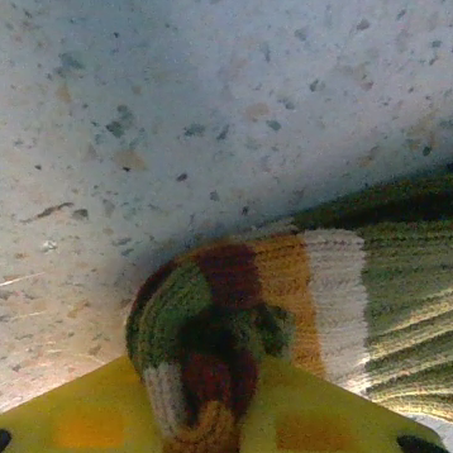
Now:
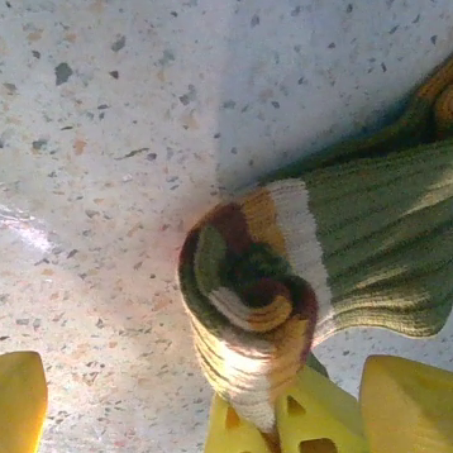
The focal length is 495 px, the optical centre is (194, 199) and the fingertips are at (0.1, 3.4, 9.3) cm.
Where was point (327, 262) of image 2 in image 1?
[371, 345]
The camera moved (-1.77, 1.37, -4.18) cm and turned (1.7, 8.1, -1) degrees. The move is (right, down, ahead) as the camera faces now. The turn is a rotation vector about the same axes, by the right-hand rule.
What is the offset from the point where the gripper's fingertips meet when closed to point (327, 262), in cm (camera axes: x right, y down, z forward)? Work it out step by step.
Same point in image 1: (371, 345)
Lens distortion: small
Corrected for the turn = (371, 345) rotated by (-1.7, -8.1, 1) degrees = (294, 358)
Disparity in y = 358 - 262 = 96 px
Pixels from centre = 358 - 199 = 159 px
Depth = (focal length * move down - pixels from centre * move ahead) / disparity = (495 * 1.37 - 159 * (-4.18)) / 96 = (678.15 - (-664.62)) / 96 = 1342.77 / 96 = 14.0 cm
Right of the camera = (x - centre x) * depth / focal length = (327 - 194) * 14.0 / 495 = 3.8 cm
Down from the camera = (y - centre y) * depth / focal length = (262 - 199) * 14.0 / 495 = 1.8 cm
From the fingertips = (right, down, depth) - fingertips = (3.8, 1.8, 14.0) - (0.1, 3.4, 9.3) = (3.7, -1.6, 4.7) cm
Between the fingers? no
